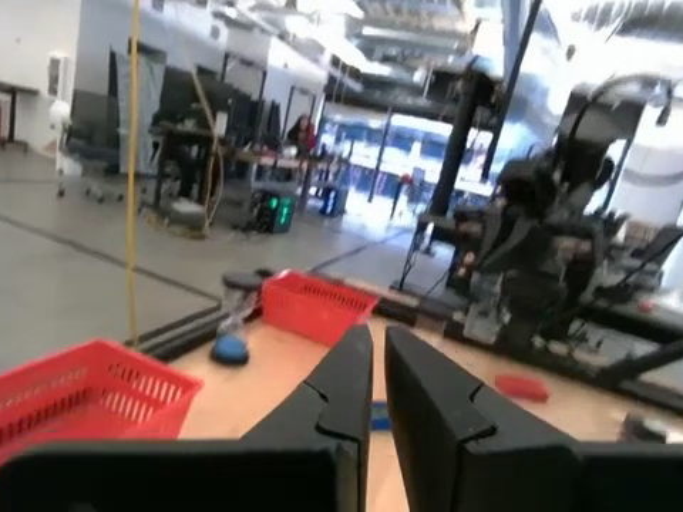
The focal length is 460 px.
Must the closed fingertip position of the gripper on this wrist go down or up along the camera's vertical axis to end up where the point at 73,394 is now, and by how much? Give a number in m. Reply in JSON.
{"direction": "down", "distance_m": 0.092}

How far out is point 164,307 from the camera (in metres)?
2.54

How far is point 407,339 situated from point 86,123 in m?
5.65

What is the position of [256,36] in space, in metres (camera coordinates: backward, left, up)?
(-4.983, 0.919, 2.382)

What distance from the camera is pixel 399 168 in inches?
193.47

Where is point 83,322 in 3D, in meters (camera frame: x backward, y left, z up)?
(-2.171, 1.237, -0.317)

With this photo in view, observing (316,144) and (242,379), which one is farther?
(316,144)

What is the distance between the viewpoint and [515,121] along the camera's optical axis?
46.62 inches

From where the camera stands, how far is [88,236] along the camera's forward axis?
134.14 inches

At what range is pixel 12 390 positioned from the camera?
12.48 inches

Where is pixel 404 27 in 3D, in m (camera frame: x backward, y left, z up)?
(-4.849, -0.662, 2.395)

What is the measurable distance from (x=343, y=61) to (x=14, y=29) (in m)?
3.66

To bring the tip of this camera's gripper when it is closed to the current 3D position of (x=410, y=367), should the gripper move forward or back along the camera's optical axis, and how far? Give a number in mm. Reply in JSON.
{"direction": "back", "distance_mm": 26}

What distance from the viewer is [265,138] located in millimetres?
4890

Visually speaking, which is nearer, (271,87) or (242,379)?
(242,379)

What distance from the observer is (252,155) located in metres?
4.26

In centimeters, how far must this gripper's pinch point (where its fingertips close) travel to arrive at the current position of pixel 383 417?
38.3

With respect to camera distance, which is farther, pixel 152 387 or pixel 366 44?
pixel 366 44

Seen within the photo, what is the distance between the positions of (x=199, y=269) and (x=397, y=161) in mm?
2541

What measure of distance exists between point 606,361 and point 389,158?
4.34m

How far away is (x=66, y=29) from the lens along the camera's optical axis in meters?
5.00

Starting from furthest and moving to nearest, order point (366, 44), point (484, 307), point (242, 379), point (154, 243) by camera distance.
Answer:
point (366, 44) → point (154, 243) → point (484, 307) → point (242, 379)

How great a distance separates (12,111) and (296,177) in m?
3.46

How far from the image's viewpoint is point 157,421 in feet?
1.03

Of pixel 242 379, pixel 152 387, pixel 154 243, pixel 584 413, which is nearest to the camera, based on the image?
pixel 152 387

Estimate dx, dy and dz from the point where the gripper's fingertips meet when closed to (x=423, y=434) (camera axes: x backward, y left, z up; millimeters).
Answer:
(34, -5, -9)

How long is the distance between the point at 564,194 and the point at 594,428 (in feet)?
0.96
